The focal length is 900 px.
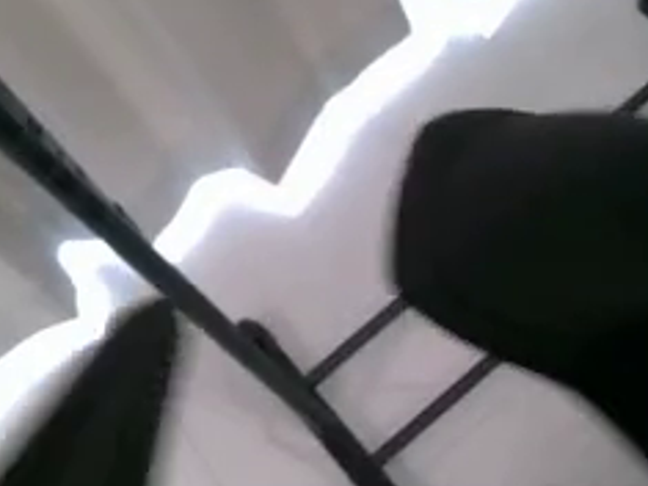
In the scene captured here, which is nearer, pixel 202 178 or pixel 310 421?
pixel 310 421

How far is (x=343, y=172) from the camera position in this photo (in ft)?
4.08

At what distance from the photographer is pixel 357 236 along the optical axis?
1193mm

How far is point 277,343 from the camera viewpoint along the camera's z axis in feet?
3.76

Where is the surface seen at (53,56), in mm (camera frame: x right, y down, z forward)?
(-306, -209, 1061)

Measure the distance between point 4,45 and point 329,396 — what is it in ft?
1.77

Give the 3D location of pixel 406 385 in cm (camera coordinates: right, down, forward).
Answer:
(10.1, 17.4, 107.3)

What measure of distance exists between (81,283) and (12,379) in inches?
6.37

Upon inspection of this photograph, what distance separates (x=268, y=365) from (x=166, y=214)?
46.1 centimetres

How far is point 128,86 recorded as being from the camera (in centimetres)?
114.2

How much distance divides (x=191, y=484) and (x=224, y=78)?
1.675 feet

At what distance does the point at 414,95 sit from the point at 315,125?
14.5cm

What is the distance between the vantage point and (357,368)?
110.1 centimetres

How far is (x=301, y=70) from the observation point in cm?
124.1

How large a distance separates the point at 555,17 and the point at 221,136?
0.49 meters

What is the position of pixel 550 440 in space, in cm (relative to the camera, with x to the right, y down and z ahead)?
(25.7, 22.5, 98.7)

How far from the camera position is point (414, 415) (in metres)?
1.05

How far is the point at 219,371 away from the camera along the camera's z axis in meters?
1.15

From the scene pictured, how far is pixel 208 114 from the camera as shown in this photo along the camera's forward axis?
1.19 metres
